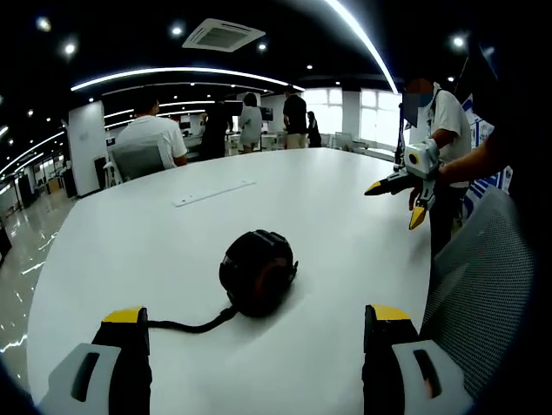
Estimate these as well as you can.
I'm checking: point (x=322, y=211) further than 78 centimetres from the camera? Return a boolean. false
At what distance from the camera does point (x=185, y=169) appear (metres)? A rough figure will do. approximately 0.94 metres
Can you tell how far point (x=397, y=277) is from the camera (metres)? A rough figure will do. approximately 0.23 metres
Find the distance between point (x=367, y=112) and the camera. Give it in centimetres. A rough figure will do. approximately 445 centimetres
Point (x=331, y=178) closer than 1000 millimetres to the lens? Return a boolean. true
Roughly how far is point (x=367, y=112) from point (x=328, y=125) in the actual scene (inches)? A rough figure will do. approximately 62 inches
